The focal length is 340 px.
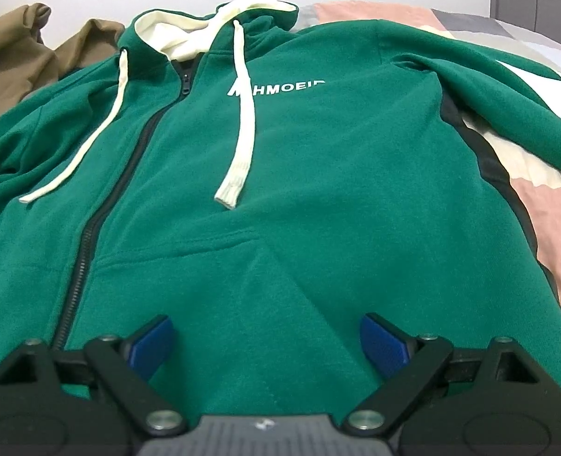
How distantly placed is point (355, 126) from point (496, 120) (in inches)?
4.91

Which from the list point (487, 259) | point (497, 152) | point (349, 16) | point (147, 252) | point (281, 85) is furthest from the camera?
point (349, 16)

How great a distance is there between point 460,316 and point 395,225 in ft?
0.197

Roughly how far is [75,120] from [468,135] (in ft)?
1.272

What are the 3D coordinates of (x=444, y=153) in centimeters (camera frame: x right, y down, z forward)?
(10.8, -4.9, 20.7)

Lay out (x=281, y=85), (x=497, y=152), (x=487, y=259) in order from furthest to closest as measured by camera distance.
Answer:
(x=281, y=85), (x=497, y=152), (x=487, y=259)

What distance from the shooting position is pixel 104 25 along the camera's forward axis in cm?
55.3

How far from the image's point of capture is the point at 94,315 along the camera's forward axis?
0.160 metres

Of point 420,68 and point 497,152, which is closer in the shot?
point 497,152

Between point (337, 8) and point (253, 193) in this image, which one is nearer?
point (253, 193)

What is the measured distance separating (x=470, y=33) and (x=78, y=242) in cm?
65.8

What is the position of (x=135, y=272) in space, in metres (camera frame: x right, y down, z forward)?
(-0.079, 0.024, 0.176)

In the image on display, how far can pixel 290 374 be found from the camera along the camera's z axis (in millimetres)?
126

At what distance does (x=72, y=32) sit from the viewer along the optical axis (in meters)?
1.409

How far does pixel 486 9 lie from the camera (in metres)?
1.310

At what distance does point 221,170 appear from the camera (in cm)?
23.2

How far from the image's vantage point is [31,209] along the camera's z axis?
23.5cm

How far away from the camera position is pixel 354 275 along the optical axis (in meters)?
0.160

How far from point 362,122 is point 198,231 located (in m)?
0.148

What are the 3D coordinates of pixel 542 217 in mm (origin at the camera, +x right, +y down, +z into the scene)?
(170, -8, 177)

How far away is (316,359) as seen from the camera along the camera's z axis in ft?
0.422

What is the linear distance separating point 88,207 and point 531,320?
0.275m

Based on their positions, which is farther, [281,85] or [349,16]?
[349,16]
